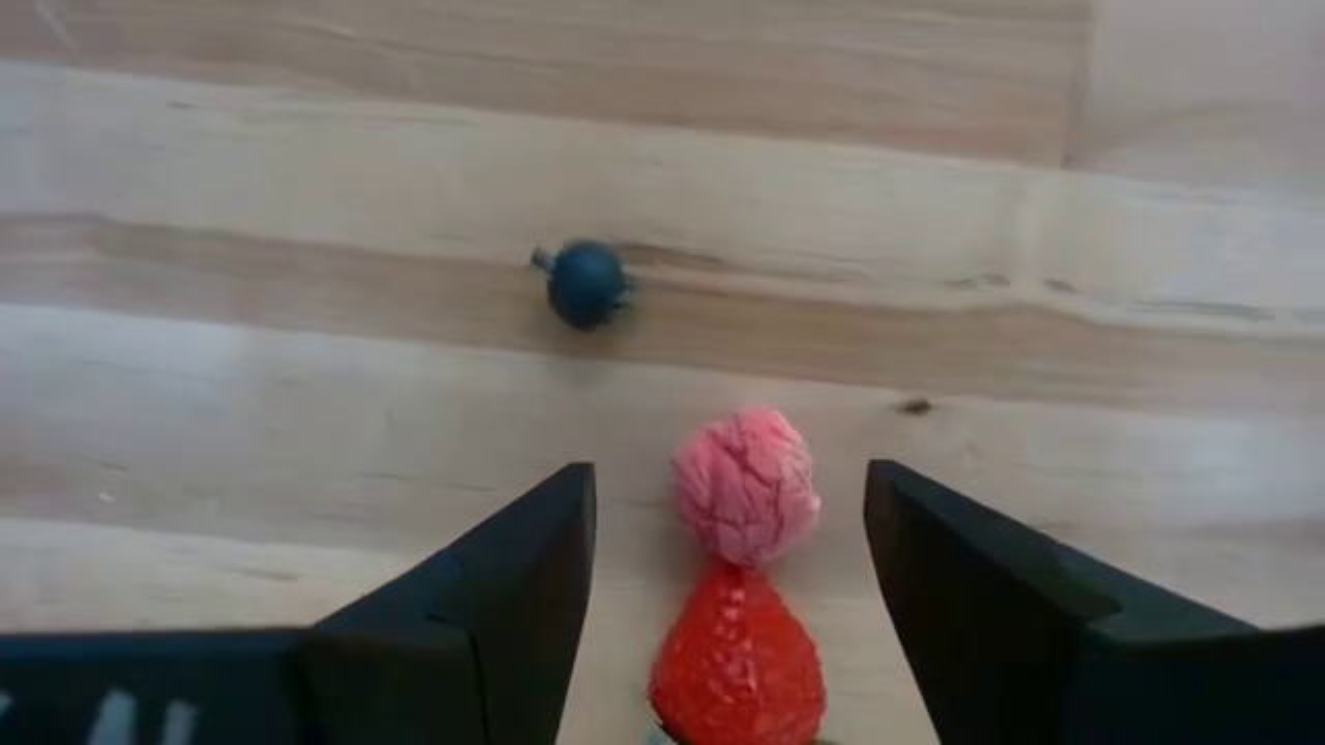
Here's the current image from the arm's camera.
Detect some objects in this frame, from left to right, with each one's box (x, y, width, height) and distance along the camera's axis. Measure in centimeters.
- blueberry toy: [530, 240, 101, 91], 12.0 cm
- red strawberry toy: [650, 559, 176, 186], 11.6 cm
- pink crumpled ball: [673, 408, 147, 159], 11.4 cm

